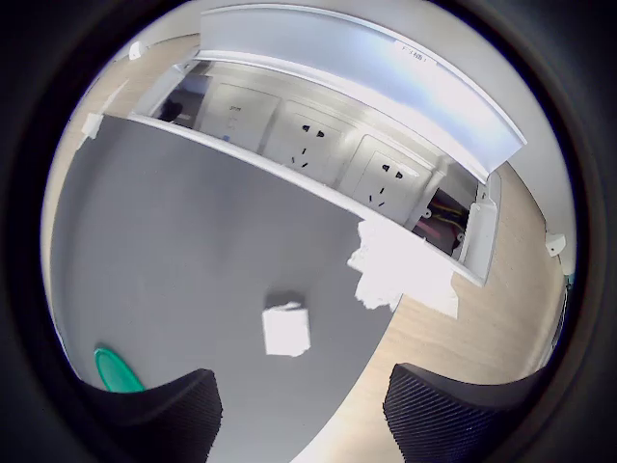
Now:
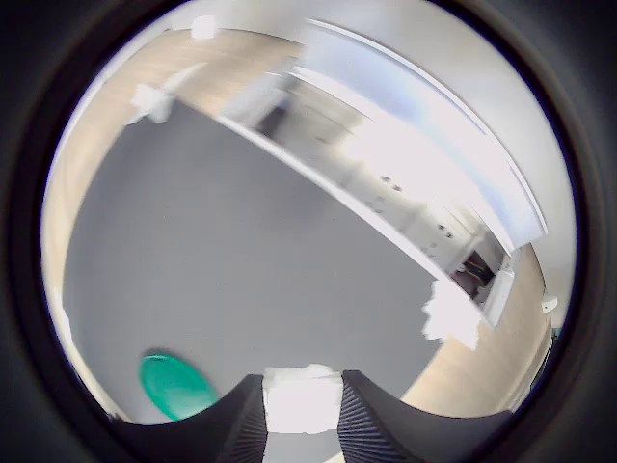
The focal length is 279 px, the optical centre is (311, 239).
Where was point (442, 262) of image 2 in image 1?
[399, 210]
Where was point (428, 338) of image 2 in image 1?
[368, 305]
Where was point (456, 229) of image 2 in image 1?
[407, 166]
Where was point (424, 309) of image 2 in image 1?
[352, 263]
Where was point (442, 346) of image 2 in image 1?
[394, 315]
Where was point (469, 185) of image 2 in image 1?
[394, 103]
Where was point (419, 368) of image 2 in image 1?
[365, 347]
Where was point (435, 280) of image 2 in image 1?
[361, 221]
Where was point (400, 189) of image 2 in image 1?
[324, 134]
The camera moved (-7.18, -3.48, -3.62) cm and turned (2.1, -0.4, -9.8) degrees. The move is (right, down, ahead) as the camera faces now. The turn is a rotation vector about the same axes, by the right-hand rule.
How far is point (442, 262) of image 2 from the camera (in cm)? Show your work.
In image 1: (399, 210)
Lens distortion: too large to triangulate
Depth by eye ≈ 31.9 cm
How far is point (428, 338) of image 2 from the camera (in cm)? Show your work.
In image 1: (368, 305)
Lens distortion: too large to triangulate
Depth by eye ≈ 19.5 cm
